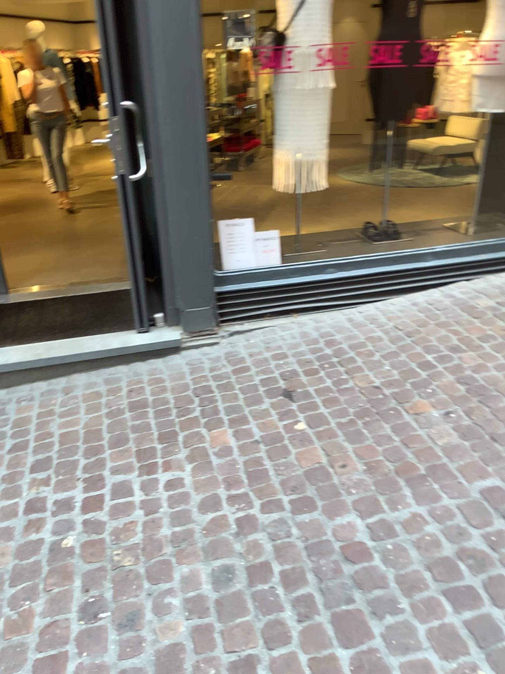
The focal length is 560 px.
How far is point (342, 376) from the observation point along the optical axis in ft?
9.25

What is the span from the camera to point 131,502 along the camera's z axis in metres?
2.17

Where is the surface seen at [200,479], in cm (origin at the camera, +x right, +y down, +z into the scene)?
(-21, 61, 226)

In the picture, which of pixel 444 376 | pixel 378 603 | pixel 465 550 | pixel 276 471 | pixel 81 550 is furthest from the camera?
pixel 444 376

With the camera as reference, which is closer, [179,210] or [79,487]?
[79,487]

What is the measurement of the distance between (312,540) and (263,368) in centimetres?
117

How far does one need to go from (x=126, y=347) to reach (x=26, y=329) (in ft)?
2.21

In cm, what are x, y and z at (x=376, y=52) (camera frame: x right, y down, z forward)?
(75, -166, 333)

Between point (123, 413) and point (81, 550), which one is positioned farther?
point (123, 413)

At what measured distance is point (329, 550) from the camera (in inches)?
74.0

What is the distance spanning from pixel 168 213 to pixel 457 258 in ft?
6.51

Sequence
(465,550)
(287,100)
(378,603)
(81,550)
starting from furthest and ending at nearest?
(287,100) > (81,550) > (465,550) > (378,603)

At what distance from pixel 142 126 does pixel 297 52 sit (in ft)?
3.29

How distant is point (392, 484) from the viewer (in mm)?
2117

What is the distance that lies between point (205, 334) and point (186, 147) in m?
1.06

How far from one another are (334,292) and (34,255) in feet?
8.30

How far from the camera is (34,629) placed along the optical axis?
172 cm

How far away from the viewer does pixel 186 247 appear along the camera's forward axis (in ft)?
10.1

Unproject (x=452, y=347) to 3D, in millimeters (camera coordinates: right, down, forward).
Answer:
(1051, 94, 2912)

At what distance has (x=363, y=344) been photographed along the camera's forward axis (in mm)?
3066

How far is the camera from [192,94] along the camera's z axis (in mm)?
2760

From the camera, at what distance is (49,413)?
276 cm

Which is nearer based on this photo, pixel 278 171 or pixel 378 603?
pixel 378 603
